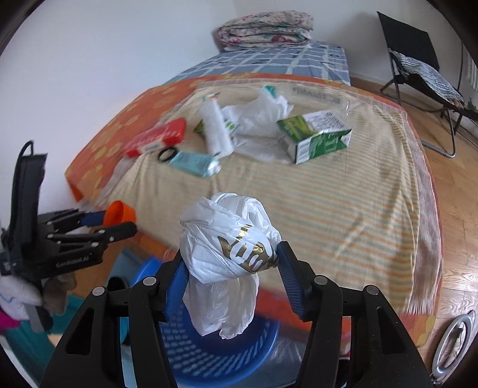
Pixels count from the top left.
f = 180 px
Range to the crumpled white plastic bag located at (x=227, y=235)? 9.5 centimeters.
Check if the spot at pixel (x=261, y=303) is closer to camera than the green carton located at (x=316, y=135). Yes.
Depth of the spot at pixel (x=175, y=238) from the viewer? 23.6 centimeters.
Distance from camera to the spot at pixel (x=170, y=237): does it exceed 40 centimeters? No.
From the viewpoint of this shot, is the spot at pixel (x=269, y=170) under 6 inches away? No.
